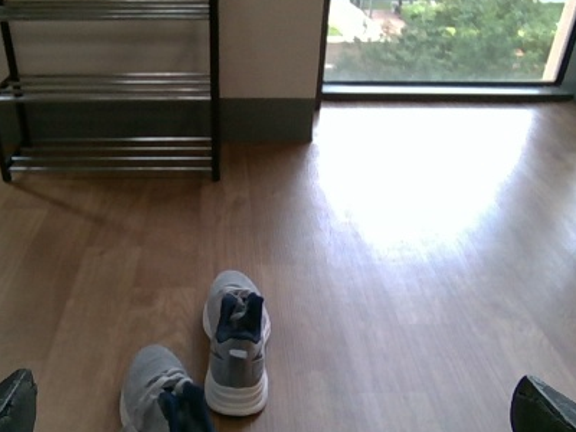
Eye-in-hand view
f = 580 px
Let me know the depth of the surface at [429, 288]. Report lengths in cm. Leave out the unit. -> 101.4
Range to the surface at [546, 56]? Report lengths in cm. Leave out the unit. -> 193.3
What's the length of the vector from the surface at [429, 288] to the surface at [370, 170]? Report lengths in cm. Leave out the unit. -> 51.0
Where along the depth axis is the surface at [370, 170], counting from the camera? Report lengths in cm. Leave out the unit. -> 146.3
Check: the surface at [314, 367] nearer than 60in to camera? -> Yes.
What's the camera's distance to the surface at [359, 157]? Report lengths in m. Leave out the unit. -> 1.537
